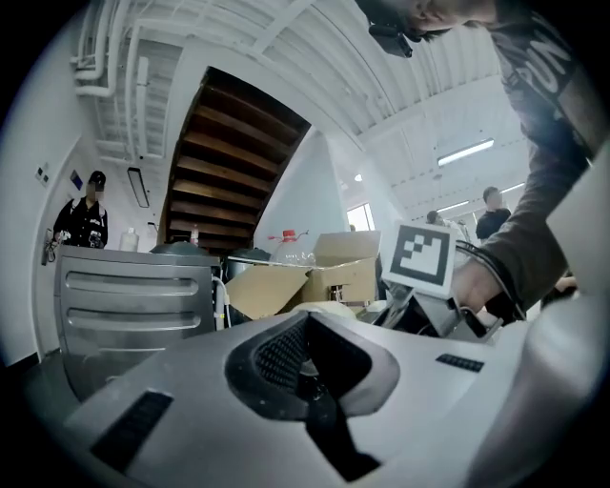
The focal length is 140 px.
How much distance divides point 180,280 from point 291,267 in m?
0.385

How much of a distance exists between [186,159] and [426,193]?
4.723m

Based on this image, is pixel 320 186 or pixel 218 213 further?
pixel 218 213

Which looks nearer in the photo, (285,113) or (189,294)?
(189,294)

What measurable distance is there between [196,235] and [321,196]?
1269 mm

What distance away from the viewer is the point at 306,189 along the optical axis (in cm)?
159.1

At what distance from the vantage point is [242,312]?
0.398 m

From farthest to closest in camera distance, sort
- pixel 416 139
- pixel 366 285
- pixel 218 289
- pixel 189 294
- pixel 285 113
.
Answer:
pixel 416 139, pixel 285 113, pixel 366 285, pixel 218 289, pixel 189 294

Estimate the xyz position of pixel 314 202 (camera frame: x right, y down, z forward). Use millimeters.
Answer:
(76, -431, 1495)

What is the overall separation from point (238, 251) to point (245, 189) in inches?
36.09

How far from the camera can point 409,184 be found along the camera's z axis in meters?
2.795

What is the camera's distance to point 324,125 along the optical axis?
1.370 metres

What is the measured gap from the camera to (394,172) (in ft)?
8.347

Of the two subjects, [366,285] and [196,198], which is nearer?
[366,285]

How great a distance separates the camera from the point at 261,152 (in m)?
1.540

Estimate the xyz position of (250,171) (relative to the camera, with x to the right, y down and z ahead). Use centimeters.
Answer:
(-72.4, -92.1, 165.7)

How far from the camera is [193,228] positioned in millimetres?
1142

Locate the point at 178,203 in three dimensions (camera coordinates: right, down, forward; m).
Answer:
(-1.575, -0.487, 1.391)

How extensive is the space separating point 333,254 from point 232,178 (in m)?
1.447

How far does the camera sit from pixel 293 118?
1395 millimetres

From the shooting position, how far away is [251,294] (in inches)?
18.98

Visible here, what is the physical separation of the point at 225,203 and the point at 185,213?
1.765 ft

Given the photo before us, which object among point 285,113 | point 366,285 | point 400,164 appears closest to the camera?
point 366,285
